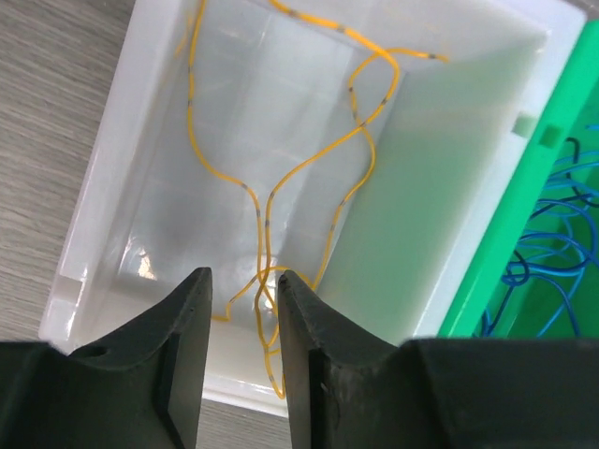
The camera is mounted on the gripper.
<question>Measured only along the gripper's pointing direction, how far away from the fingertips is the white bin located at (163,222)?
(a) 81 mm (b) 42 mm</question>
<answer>b</answer>
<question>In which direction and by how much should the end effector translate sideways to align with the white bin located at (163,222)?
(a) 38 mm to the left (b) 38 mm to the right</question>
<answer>a</answer>
